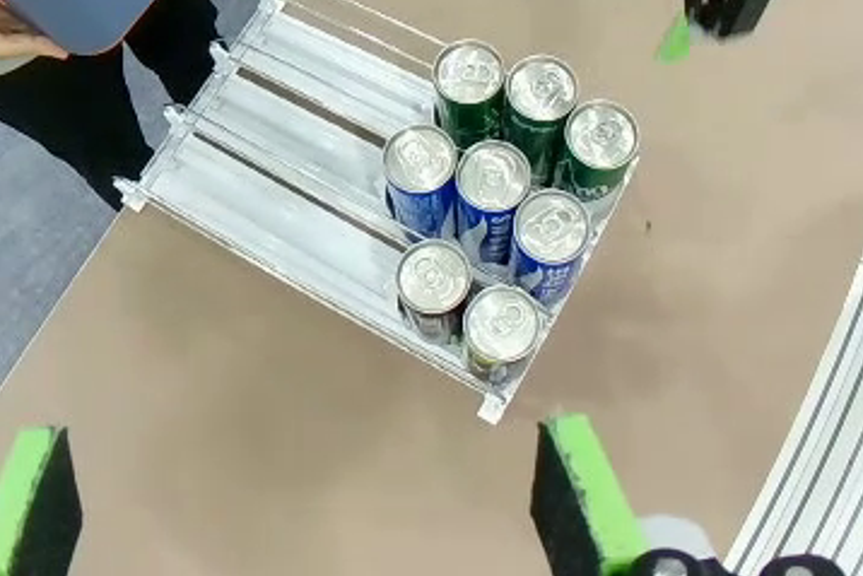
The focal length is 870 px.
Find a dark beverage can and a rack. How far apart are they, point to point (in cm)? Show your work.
Dark beverage can: pixel (435, 275), depth ≈ 57.5 cm
Rack: pixel (268, 167), depth ≈ 75.5 cm
Difference across the image ≈ 14.0 cm
Depth difference = 75.5 − 57.5 = 18.0 cm
Straight-line distance = √(difference across the image² + depth difference²) = √(14.0² + 18.0²) = 22.8 cm
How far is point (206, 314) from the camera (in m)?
0.723
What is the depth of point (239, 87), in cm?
79.0
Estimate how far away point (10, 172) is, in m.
1.853
